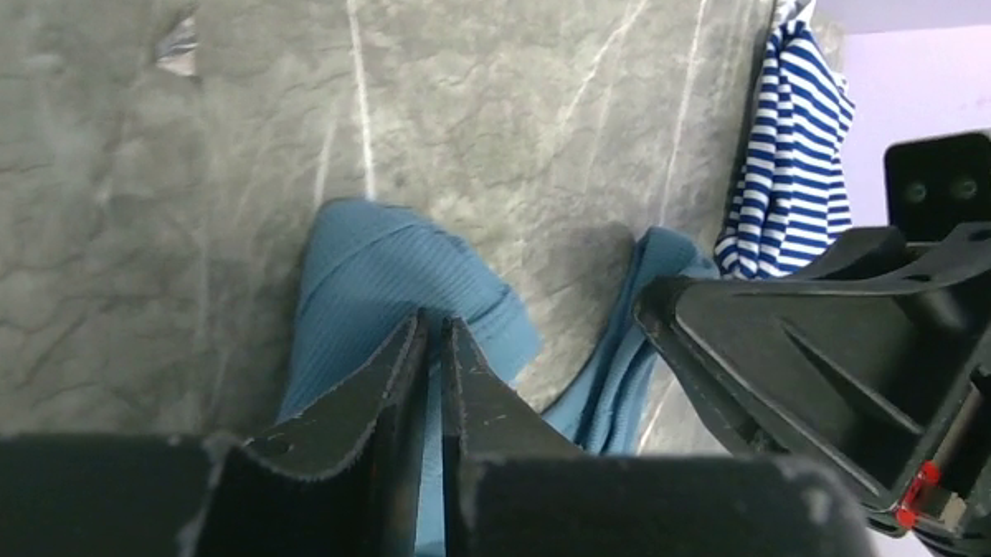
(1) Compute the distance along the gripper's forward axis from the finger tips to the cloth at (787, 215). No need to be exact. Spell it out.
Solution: One hundred seventy-one millimetres.
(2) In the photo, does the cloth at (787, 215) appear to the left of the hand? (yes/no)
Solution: No.
